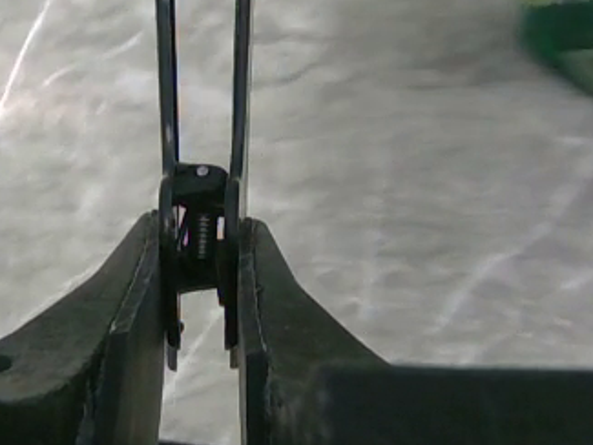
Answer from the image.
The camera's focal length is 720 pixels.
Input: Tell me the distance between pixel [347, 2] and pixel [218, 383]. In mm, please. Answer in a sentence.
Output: The distance from pixel [347, 2] to pixel [218, 383] is 184 mm.
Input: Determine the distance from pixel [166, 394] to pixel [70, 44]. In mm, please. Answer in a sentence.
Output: From pixel [166, 394] to pixel [70, 44] it is 170 mm.
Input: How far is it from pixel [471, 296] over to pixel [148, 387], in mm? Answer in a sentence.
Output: Pixel [471, 296] and pixel [148, 387] are 254 mm apart.
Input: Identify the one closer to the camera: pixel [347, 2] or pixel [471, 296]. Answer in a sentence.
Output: The nearer to the camera, of pixel [347, 2] and pixel [471, 296], is pixel [347, 2].
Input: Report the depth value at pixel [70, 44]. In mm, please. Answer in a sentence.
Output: From where the picture was taken, pixel [70, 44] is about 278 mm away.
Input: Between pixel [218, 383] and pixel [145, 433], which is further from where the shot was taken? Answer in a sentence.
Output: Out of pixel [145, 433] and pixel [218, 383], the one further from the camera is pixel [218, 383].
